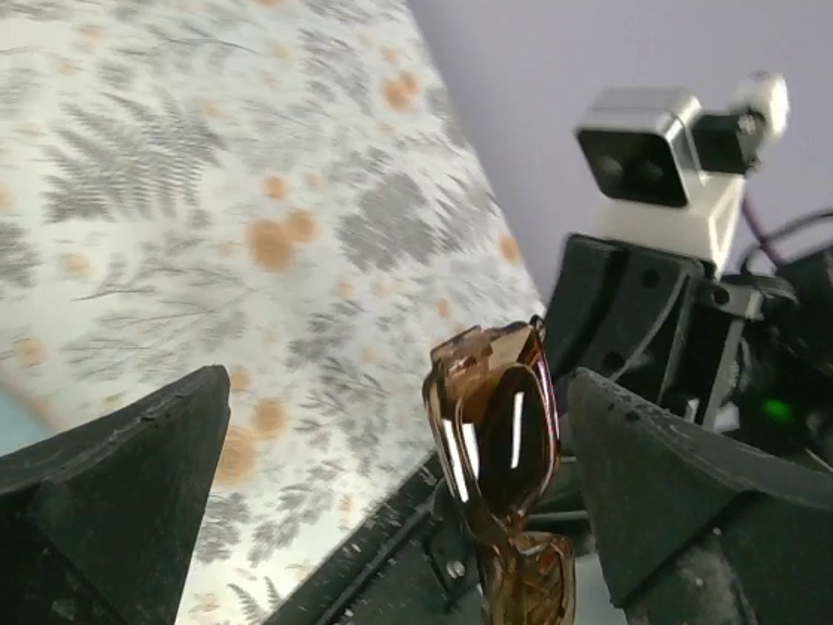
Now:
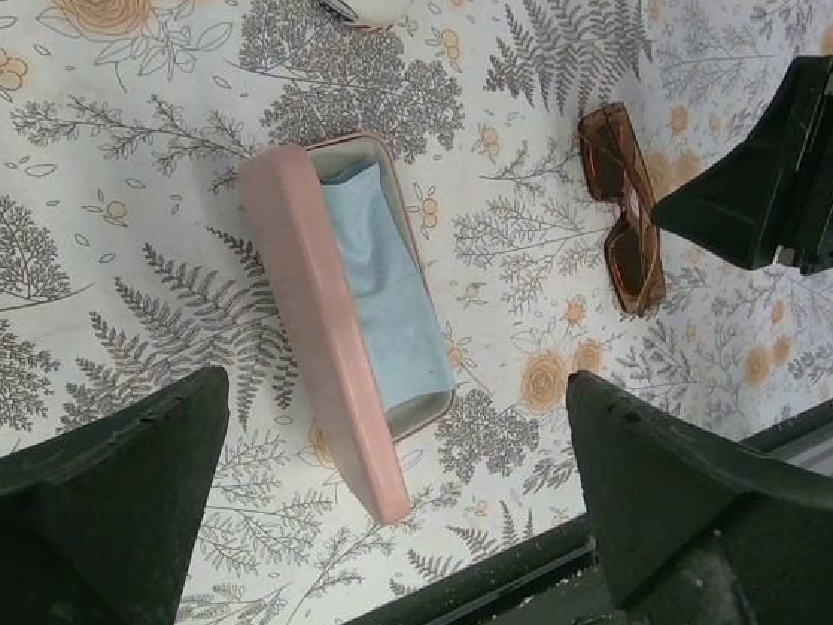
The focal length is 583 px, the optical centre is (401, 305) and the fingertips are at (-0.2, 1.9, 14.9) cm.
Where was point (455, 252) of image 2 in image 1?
[74, 377]
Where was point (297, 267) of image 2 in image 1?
out of view
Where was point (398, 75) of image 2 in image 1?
out of view
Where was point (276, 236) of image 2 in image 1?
out of view
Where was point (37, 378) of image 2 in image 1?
out of view
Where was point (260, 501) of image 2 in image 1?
out of view
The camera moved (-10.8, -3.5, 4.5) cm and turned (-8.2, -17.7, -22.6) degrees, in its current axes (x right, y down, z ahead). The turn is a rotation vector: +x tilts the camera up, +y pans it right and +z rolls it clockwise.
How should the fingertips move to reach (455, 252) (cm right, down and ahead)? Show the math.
Same point in image 1: (74, 377)
Lens distortion: small
With the camera's turn undone = (74, 377) rotated by (8.2, 17.7, 22.6) degrees = (290, 207)
Disparity in x = 290 − 455 = -165 px
Pixels from centre = 290 − 401 = -111 px
Depth = (focal length × move right − pixels from centre × move ahead) / disparity = (583 × (-10.8) − (-111) × 4.5) / (-165) = (-6296.4 − (-499.5)) / (-165) = -5796.9 / (-165) = 35.1 cm
Right of the camera = (x − centre x) × depth / focal length = (455 − 401) × 35.1 / 583 = 3.3 cm
Down from the camera = (y − centre y) × depth / focal length = (252 − 305) × 35.1 / 583 = -3.2 cm
From the fingertips = (right, down, depth) − fingertips = (3.3, -3.2, 35.1) − (-0.2, 1.9, 14.9) = (3.5, -5.1, 20.2) cm
Would the fingertips close on that exact spot? no
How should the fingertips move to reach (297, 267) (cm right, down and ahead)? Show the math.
Same point in image 1: out of view, so can't triangulate
Depth by eye ≈ 22.1 cm
Right of the camera = (x − centre x) × depth / focal length = (297 − 401) × 22.1 / 583 = -3.9 cm
Down from the camera = (y − centre y) × depth / focal length = (267 − 305) × 22.1 / 583 = -1.4 cm
From the fingertips = (right, down, depth) − fingertips = (-3.9, -1.4, 22.1) − (-0.2, 1.9, 14.9) = (-3.7, -3.3, 7.2) cm
Would the fingertips close on that exact spot? no
